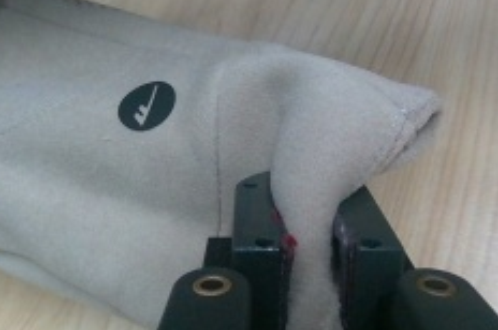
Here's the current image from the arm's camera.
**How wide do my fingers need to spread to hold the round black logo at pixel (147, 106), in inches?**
0.7 in, roughly.

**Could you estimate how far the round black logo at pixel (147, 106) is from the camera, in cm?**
Its depth is about 13.6 cm.

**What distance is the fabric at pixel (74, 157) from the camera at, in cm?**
Estimated at 13.6 cm.

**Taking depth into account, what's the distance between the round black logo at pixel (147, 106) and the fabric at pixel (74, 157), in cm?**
About 2.6 cm apart.

